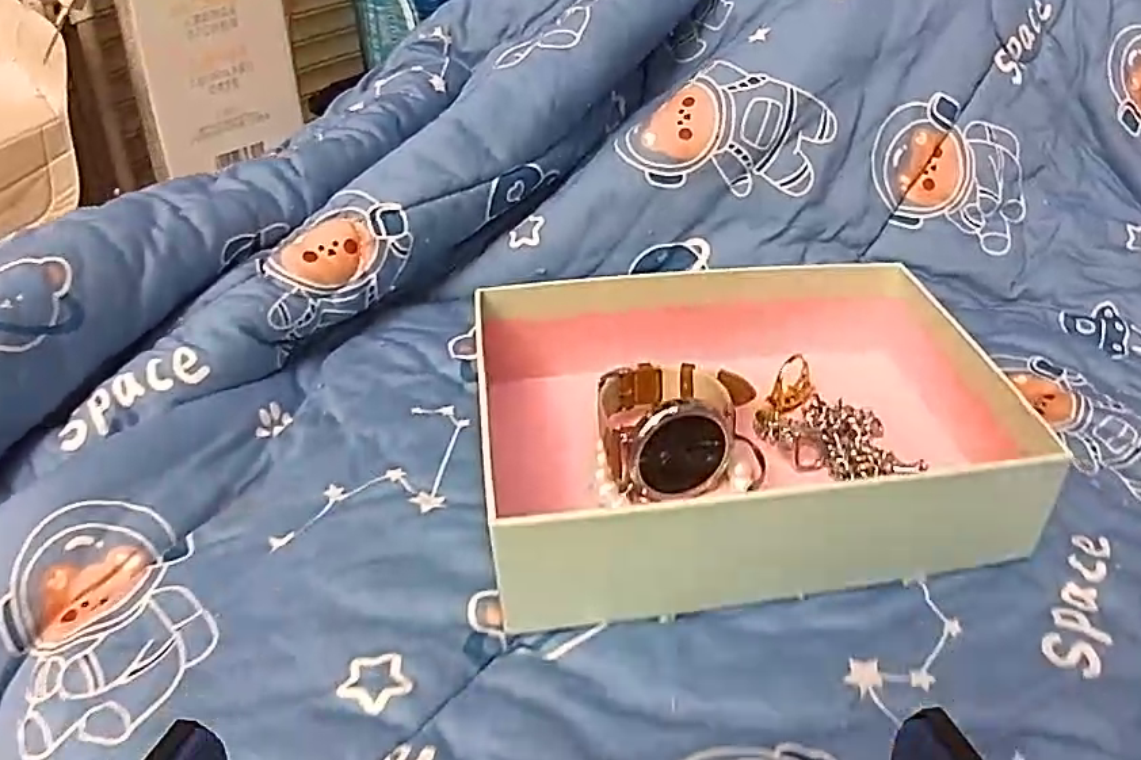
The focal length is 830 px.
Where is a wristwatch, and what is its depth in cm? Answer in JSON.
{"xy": [672, 442], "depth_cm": 29.5}
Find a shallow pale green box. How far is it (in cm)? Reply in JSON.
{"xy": [567, 571], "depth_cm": 24.9}
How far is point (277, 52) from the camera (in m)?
0.552
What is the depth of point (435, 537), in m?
0.294
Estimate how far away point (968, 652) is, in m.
0.245
